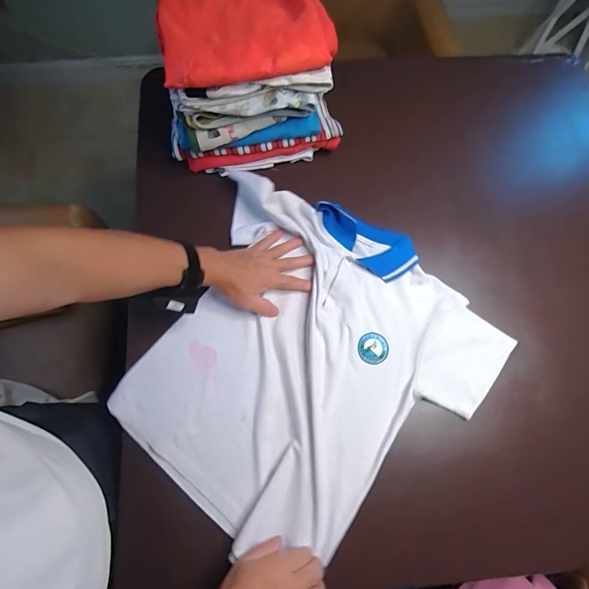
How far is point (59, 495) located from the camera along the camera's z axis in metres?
0.32

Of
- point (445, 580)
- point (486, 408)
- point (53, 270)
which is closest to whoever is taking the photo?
point (53, 270)

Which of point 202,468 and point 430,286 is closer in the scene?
point 202,468

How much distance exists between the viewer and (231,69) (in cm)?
50.8

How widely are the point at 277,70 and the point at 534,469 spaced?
0.71m

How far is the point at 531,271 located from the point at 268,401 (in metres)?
0.51

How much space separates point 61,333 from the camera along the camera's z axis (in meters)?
0.91

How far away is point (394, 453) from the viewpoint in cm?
56.8

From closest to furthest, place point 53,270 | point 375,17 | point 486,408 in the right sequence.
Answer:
point 53,270 → point 486,408 → point 375,17

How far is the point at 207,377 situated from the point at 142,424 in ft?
0.39

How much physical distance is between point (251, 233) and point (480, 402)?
478 millimetres

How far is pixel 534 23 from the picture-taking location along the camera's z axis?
193.3 cm

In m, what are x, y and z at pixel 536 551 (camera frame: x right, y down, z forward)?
(0.337, 0.359, 0.499)

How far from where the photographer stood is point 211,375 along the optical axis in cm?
58.8

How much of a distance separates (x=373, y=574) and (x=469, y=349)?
1.206ft

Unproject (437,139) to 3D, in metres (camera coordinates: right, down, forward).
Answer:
(0.290, -0.314, 0.724)

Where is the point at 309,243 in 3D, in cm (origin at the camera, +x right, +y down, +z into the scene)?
(2.6, -9.0, 63.2)

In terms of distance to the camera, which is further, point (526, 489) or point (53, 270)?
point (526, 489)

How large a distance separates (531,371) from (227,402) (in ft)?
1.65

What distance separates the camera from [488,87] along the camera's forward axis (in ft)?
2.57

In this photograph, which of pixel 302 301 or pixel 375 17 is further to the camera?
pixel 375 17

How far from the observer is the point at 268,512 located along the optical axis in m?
0.51

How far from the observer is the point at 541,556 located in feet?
1.64
